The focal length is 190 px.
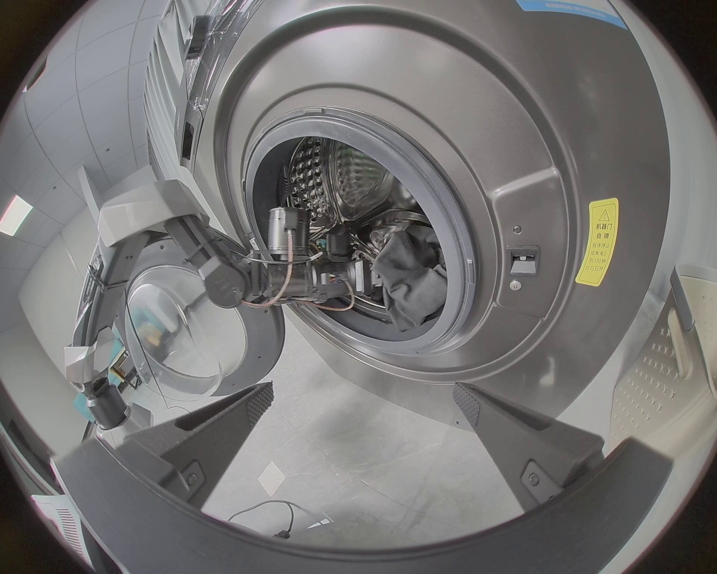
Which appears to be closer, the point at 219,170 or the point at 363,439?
the point at 219,170

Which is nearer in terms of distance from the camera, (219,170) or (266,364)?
(219,170)

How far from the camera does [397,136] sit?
10.1 centimetres

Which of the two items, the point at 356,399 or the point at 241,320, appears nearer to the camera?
the point at 241,320

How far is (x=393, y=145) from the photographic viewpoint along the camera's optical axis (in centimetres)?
10.6

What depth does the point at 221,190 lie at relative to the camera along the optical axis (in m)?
0.269

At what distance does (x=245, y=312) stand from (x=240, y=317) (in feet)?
0.057

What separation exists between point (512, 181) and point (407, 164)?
0.063 m

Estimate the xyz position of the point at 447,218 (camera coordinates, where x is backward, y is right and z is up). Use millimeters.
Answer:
(-118, 59, 45)

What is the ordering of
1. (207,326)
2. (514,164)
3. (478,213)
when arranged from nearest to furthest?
(514,164) → (478,213) → (207,326)

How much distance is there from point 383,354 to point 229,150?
0.394 metres

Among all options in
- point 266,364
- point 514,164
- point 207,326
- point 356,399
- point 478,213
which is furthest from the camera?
point 356,399

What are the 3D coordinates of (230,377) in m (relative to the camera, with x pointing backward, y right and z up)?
(-0.401, -0.317, -0.229)

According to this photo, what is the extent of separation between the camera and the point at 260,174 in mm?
199

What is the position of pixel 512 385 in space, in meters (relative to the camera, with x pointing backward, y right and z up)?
(-0.174, 0.181, -0.117)

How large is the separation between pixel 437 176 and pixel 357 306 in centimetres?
30.9

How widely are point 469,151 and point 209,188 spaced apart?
0.426m

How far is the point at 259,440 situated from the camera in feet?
1.783

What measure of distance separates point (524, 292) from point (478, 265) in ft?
0.134

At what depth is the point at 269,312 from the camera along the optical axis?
37.4cm

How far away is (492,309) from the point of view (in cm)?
14.3

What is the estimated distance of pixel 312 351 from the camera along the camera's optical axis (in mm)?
850

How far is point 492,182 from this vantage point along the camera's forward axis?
91 millimetres
